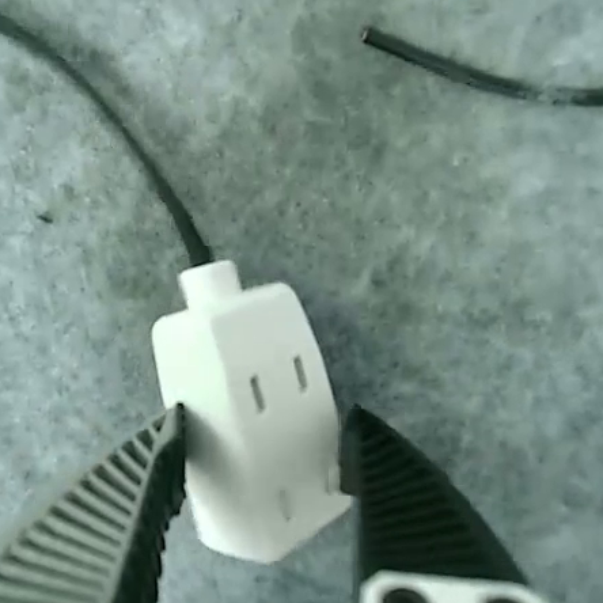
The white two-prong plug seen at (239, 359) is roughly 29 mm across.
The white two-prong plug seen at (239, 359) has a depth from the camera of 111 mm.
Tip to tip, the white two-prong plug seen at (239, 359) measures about 56 mm.
